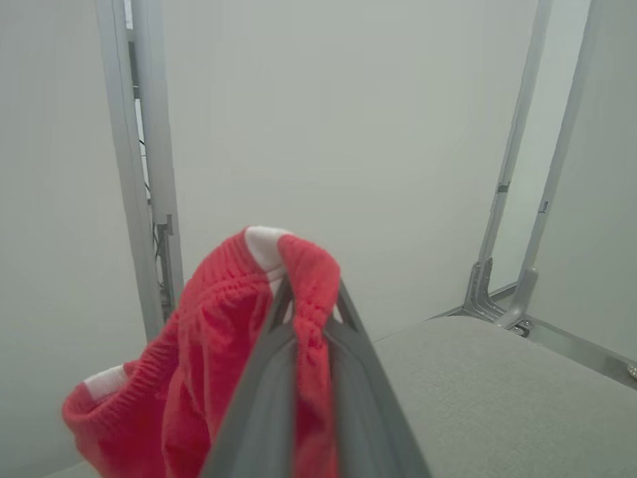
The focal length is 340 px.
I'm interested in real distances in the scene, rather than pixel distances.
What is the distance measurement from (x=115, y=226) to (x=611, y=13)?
0.972 metres

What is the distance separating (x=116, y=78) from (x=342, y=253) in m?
0.506

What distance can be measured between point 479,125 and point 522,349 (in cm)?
61.3

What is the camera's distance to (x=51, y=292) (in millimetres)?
446

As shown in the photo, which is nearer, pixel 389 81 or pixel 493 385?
pixel 493 385

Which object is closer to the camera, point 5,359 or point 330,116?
point 5,359

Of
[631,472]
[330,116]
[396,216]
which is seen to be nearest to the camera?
[631,472]

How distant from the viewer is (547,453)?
0.318 meters

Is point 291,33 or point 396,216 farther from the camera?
point 396,216

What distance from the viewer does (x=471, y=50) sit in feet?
2.529

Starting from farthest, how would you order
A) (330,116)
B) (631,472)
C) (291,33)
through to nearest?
1. (330,116)
2. (291,33)
3. (631,472)

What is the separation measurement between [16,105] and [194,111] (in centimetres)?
20.3

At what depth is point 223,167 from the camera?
0.535 metres

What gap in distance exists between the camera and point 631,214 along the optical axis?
677 millimetres

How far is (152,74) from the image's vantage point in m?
0.434

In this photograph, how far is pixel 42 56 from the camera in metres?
0.360

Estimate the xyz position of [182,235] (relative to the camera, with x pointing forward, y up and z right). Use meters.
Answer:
(0.536, 0.006, -0.216)

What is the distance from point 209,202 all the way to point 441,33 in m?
0.598

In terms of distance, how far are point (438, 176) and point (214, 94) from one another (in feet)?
1.928

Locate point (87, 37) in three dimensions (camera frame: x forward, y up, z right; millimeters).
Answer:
(379, 236, -270)

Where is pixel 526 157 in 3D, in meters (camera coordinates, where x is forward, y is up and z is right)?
(1.031, 0.250, 0.636)

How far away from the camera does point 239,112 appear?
1.703ft

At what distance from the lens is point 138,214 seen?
0.484m
